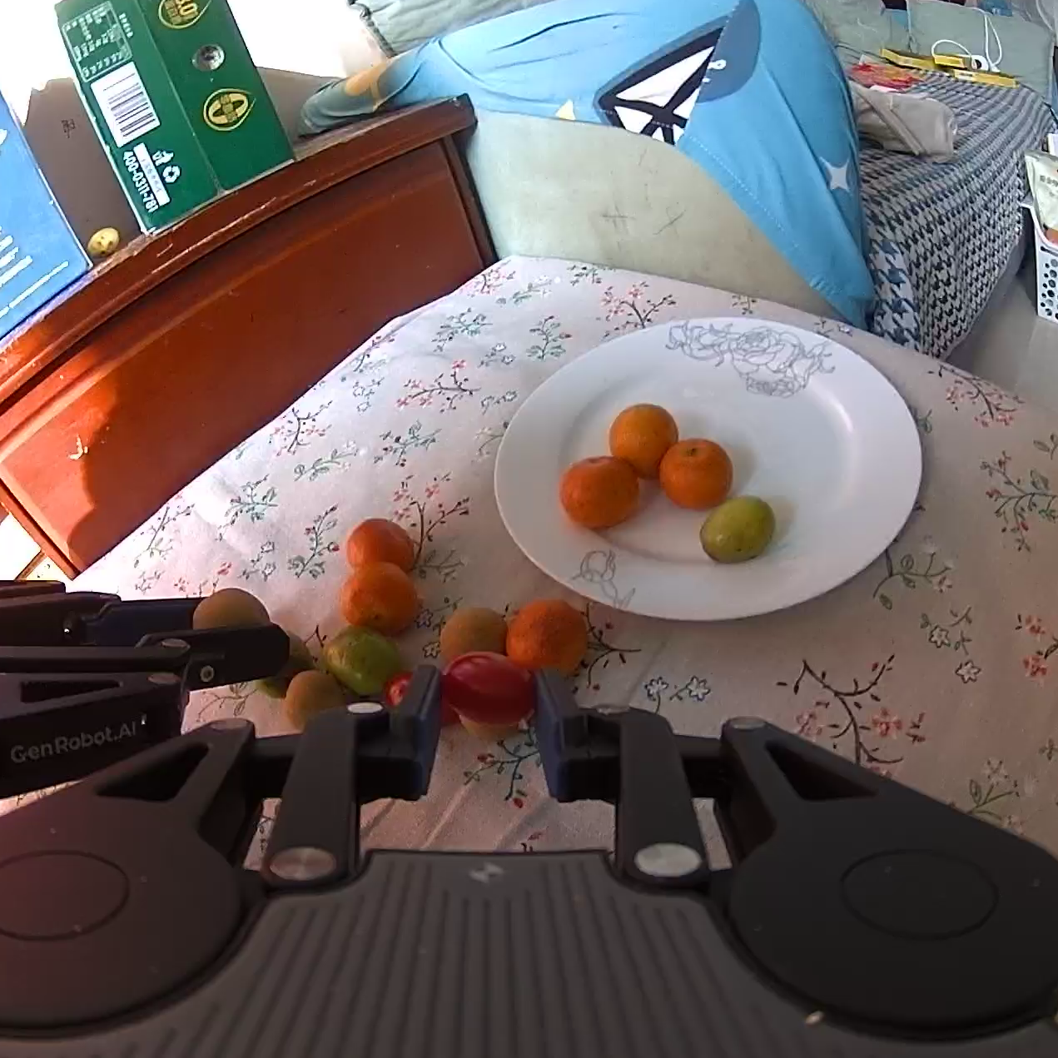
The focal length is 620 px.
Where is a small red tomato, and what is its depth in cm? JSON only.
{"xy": [485, 687], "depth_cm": 13.6}
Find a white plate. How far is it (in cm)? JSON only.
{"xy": [818, 435], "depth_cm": 26.0}
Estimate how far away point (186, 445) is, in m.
0.424
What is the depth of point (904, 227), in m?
0.368
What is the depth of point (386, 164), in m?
0.418
